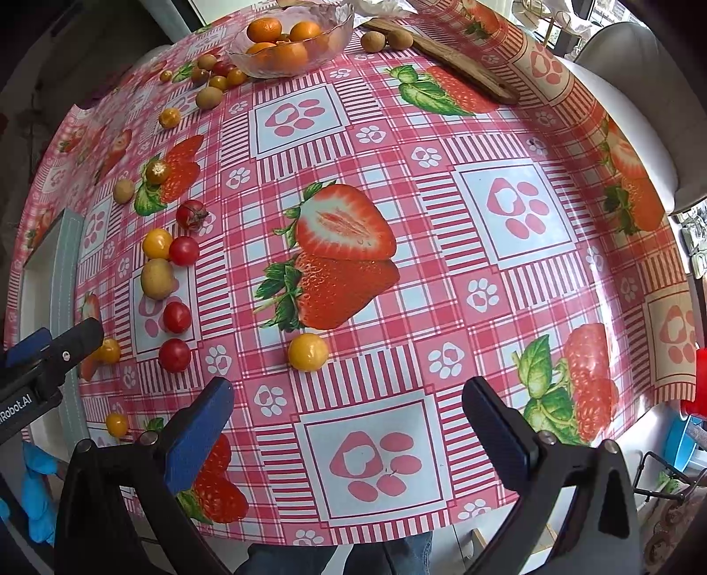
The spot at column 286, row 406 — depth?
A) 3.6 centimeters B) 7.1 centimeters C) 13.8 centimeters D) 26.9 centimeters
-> C
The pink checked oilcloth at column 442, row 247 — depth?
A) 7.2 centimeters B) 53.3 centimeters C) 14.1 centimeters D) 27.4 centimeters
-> C
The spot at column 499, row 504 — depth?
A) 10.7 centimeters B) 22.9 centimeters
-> A
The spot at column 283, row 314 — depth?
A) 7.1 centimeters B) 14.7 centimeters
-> B
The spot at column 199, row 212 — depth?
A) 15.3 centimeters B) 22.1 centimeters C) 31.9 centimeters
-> A
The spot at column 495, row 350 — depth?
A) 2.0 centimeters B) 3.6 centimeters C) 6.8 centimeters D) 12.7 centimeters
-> D
